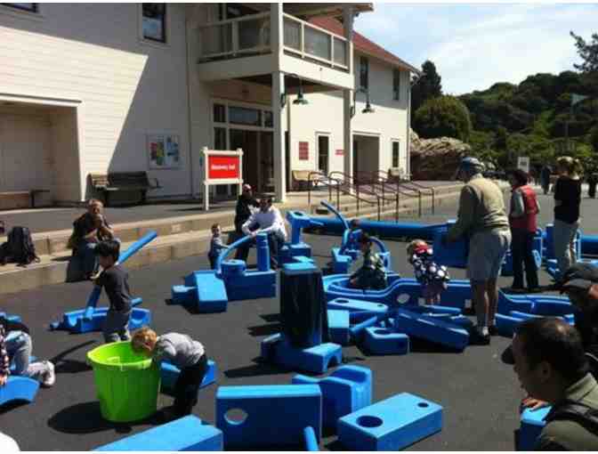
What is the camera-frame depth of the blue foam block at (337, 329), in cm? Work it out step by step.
Opposite edges: (339, 309), (340, 344)
Real size across the line of sight ≈ 36.4 cm
Size in pixels = √((340 − 339)² + (344 − 309)²) = 35 px
Focal length ≈ 560 px
Depth = focal length × real size / size in pixels = 560 × 36.4 / 35 = 582.4 cm
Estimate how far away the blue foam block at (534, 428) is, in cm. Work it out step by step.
Opposite edges: (538, 407), (522, 450)
Real size across the line of sight ≈ 28.5 cm
Size in pixels = √((538 − 522)² + (450 − 407)²) = 46 px
Depth = focal length × real size / size in pixels = 560 × 28.5 / 46 = 347.0 cm
